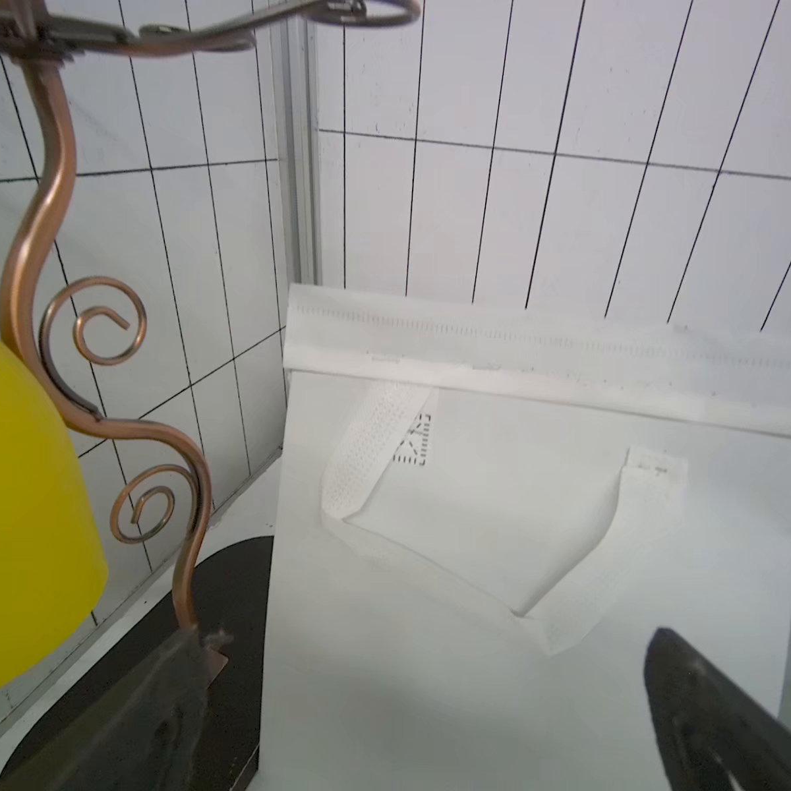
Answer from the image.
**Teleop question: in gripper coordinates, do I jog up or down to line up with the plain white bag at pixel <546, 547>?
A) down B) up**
A)

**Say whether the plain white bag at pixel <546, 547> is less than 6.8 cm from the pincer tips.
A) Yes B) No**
B)

